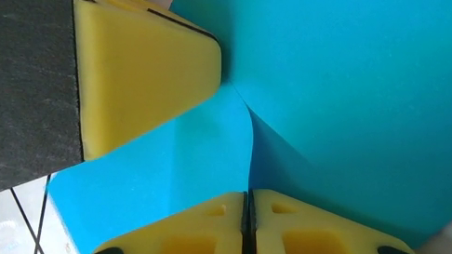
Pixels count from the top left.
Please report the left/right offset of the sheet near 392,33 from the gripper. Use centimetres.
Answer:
2.8 cm right.
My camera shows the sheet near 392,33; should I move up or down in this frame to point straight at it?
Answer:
Up.
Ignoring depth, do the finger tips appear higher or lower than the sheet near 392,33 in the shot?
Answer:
Lower.
